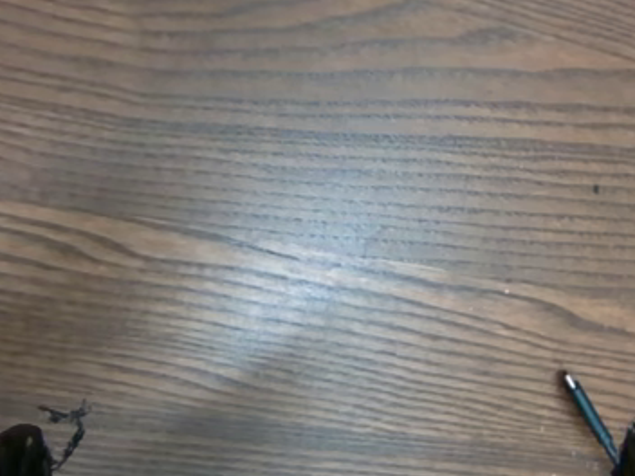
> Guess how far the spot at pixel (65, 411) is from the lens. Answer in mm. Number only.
220
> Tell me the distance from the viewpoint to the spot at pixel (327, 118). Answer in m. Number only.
0.252
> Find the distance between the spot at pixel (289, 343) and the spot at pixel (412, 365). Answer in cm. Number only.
5.4
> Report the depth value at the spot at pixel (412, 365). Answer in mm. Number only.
249
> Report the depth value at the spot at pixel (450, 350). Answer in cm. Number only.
25.3
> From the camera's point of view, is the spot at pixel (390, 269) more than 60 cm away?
nope
